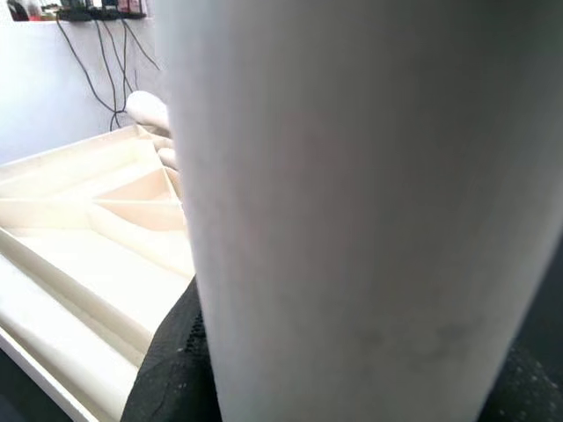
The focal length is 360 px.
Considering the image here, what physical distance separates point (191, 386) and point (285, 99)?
0.05 m

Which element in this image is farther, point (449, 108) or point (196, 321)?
point (196, 321)

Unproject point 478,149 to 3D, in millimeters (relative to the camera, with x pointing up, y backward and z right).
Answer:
(7, -43, 23)

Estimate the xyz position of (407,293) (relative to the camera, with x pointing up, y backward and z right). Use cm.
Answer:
(-1.2, -5.0, 1.8)

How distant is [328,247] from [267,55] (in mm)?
25

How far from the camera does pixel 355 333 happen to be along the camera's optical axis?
0.176ft

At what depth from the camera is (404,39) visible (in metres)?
0.04

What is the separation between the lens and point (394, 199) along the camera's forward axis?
0.147ft

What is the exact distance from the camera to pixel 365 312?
0.05 m

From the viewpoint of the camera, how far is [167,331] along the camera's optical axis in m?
0.07

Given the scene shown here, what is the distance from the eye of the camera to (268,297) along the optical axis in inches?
2.10

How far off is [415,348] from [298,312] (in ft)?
0.06

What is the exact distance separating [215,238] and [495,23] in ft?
0.14

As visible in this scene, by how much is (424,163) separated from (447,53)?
0.040 feet

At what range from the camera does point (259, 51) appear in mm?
41

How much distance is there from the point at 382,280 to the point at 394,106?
0.076ft

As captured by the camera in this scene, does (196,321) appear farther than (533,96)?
Yes

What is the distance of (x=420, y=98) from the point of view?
0.133ft

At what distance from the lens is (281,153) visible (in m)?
0.04

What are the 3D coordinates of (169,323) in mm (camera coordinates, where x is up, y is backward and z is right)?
(-22, -67, -21)
